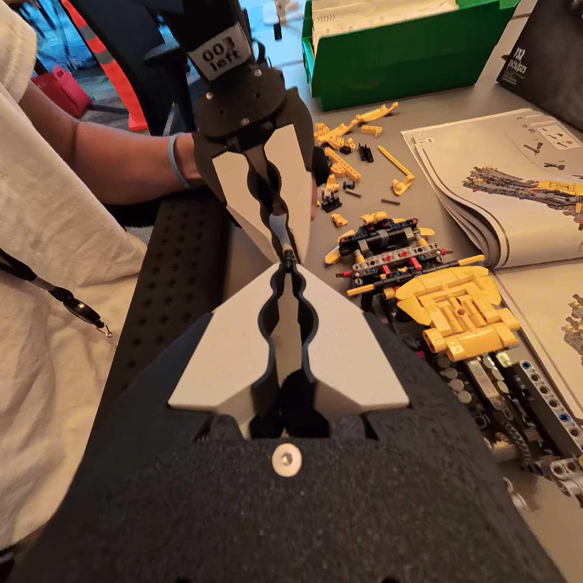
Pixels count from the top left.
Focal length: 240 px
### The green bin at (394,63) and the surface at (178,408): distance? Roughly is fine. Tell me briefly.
Around 538 mm.

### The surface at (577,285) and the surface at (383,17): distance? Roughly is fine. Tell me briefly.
Around 577 mm.

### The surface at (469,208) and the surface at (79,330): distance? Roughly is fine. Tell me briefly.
Around 436 mm.

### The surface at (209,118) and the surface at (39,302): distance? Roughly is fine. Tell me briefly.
Around 223 mm.

